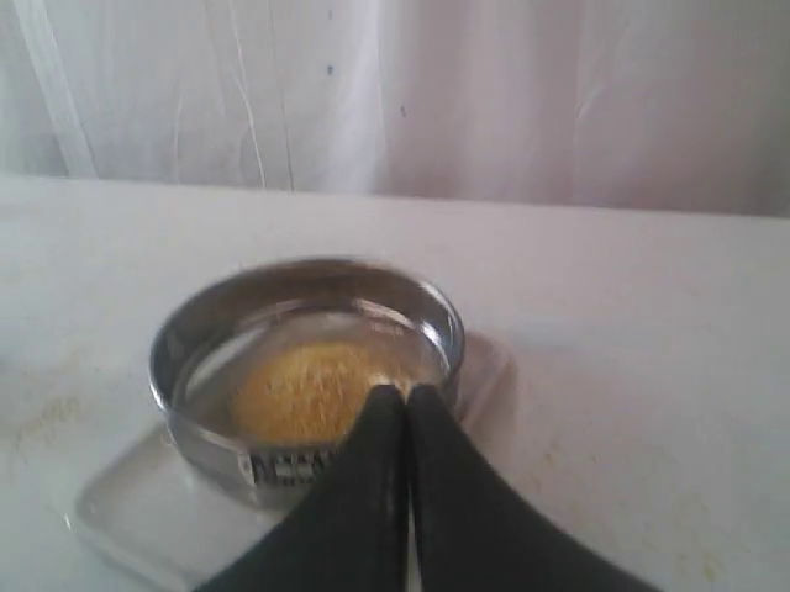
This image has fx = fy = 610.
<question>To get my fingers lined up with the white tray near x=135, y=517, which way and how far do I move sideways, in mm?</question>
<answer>That's 148 mm to the left.</answer>
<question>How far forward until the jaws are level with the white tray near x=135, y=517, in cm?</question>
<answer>Looks like 18.2 cm.</answer>
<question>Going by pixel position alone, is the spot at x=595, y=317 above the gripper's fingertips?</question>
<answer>Yes.</answer>
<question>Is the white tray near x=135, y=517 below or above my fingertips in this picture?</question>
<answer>The white tray near x=135, y=517 appears below the fingertips in the picture.</answer>
